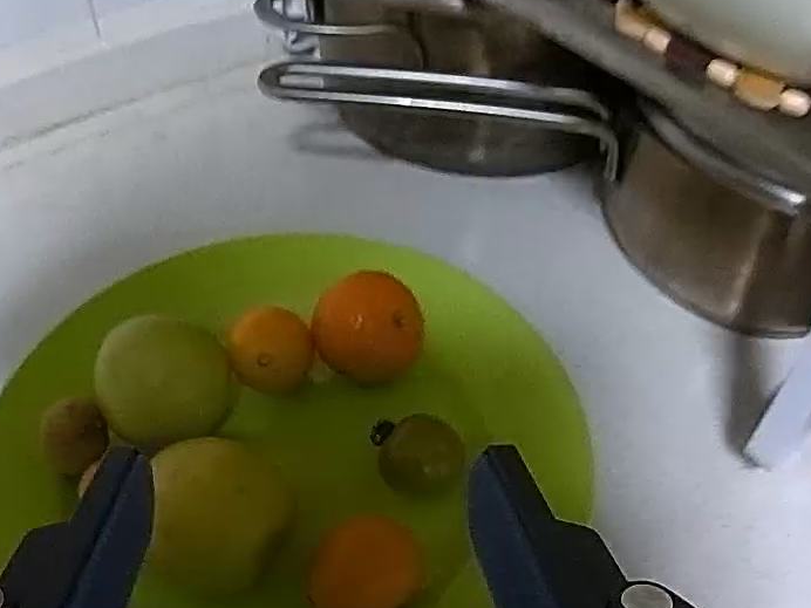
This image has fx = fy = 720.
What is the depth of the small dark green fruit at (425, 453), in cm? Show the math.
Real span ≈ 2.7 cm
Edge pixels: (400, 490), (446, 424)
Span in pixels = sqrt((446 - 400)^2 + (490 - 424)^2) = 80 px
Depth = focal length * real span / span in pixels = 720 * 2.7 / 80 = 24.3 cm
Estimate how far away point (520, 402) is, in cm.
25.2
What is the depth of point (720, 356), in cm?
27.5
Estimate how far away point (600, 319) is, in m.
0.30
